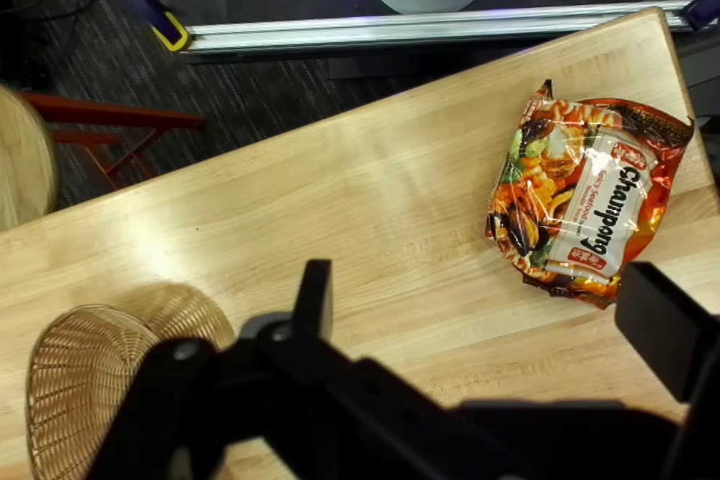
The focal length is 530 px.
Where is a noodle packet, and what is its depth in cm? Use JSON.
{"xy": [595, 152], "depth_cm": 41.2}
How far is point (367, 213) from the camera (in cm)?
48.1
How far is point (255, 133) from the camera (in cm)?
143.3
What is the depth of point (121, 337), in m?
0.519
